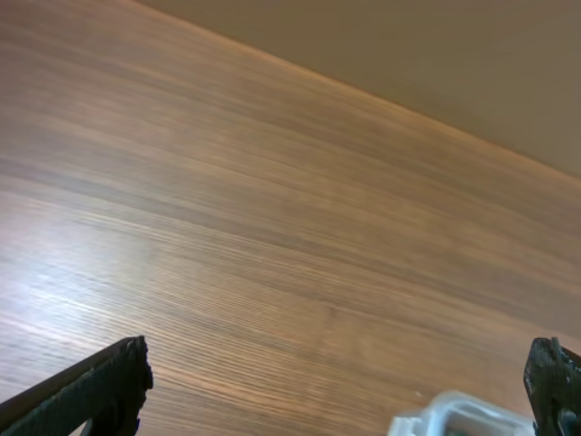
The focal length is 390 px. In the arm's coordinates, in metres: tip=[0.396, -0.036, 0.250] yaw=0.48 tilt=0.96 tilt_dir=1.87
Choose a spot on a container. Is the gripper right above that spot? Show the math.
Container: pixel (455, 416)
Spot straight below the gripper: (254, 403)
Error right in the image ≈ 0.126 m
Error up in the image ≈ -0.008 m
Image right, in the arm's axes = (cos(yaw), sin(yaw)) = (cos(0.48), sin(0.48)) = (0.887, 0.462)
Image up, in the arm's axes = (-sin(yaw), cos(yaw)) = (-0.462, 0.887)
Move = error right × image right + error up × image up = 0.126 × (0.887, 0.462) + (-0.008) × (-0.462, 0.887) = (0.115, 0.051) m
New position = tip + move = (0.396, -0.036) + (0.115, 0.051) = (0.511, 0.015) m
Length of the move = √(0.115² + 0.051²) = 0.126 m
Lined up (within 0.02 m)? 0.126 ≥ 0.02, so no
